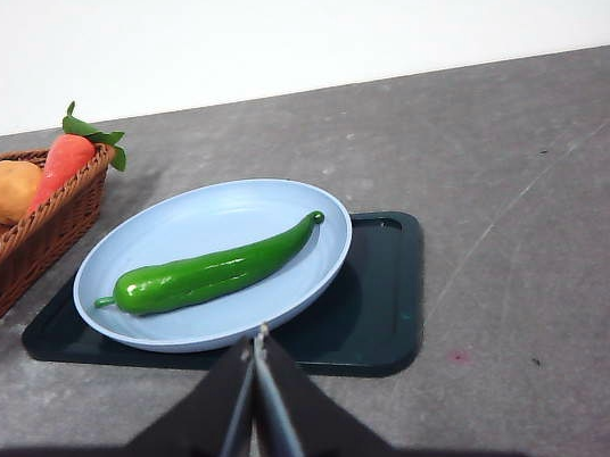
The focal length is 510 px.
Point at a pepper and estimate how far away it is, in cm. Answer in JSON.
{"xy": [212, 274], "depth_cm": 33.8}
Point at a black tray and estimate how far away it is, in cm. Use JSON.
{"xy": [381, 308], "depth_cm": 31.5}
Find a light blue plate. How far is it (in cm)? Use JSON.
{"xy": [223, 218], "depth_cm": 43.6}
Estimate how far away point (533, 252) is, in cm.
33.3
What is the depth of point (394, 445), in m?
0.240
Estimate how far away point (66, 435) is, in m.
0.285
